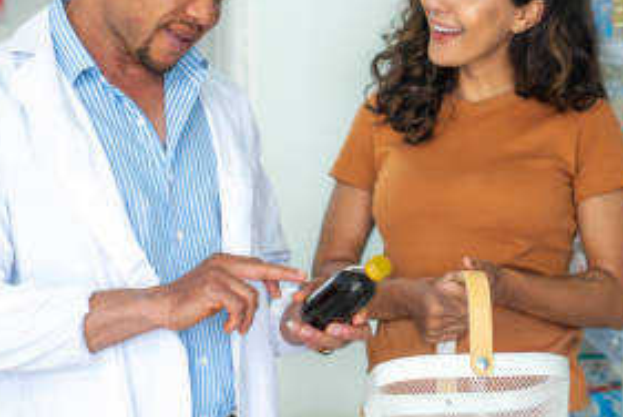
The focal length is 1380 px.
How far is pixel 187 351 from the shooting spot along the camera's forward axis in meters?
2.13

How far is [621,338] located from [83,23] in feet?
5.61

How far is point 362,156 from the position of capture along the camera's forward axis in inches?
95.6

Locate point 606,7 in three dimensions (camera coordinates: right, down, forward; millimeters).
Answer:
(790, -539, 3662)

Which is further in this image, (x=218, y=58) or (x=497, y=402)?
(x=218, y=58)

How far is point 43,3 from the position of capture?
1204 centimetres

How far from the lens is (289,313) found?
7.39 ft

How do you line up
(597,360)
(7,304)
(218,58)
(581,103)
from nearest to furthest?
(7,304) → (581,103) → (597,360) → (218,58)

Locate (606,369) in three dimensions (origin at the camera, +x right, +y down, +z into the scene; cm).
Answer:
(84, 46, 389)

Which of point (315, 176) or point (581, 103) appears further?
point (315, 176)

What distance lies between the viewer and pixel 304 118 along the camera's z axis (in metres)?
6.31

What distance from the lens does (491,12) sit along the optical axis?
2310 mm

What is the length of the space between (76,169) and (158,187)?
0.49 feet

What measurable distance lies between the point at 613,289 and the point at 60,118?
3.02 feet

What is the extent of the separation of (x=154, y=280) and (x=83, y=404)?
0.21 metres

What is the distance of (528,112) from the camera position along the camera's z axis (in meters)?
2.33

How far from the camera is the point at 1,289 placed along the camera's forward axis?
1928 millimetres

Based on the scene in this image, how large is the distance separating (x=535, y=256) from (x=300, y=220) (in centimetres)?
410

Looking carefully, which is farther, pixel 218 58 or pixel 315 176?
pixel 218 58

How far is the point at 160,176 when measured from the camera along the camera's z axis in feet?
7.02

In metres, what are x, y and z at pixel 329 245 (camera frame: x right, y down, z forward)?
(0.03, 0.06, 2.45)

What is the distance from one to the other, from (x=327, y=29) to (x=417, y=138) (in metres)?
4.01

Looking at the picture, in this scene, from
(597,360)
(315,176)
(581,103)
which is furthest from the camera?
(315,176)
